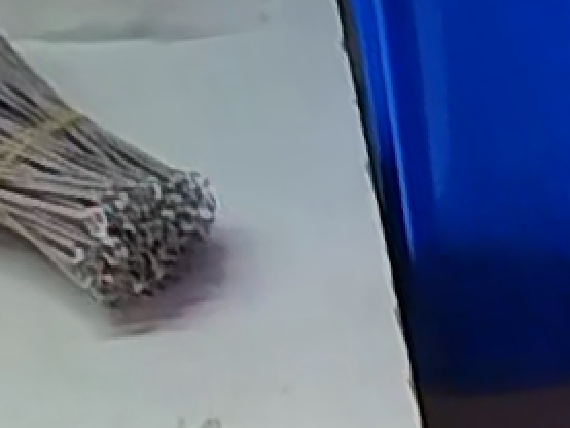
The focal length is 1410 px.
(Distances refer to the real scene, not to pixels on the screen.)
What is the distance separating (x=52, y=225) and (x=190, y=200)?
0.167ft

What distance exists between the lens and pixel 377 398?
1.570 ft

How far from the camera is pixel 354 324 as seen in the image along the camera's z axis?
509 millimetres

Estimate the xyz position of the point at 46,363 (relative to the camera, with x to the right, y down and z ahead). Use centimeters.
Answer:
(-8.6, 5.4, 52.2)

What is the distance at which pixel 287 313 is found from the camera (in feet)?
1.699

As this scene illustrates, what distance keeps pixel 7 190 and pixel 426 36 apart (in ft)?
0.564

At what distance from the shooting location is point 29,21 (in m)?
0.669

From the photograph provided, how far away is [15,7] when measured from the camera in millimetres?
663

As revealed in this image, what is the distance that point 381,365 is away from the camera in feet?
1.612

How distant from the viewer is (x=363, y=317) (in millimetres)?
510

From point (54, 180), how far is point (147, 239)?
0.139 feet

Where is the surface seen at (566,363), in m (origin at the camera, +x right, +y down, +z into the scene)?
(0.112, 0.059, 0.551)

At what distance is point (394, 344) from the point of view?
0.498 m

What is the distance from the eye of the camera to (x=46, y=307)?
1.772 feet

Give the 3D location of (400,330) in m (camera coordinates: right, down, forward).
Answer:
(0.041, 0.042, 0.504)

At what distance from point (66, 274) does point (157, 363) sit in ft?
0.163
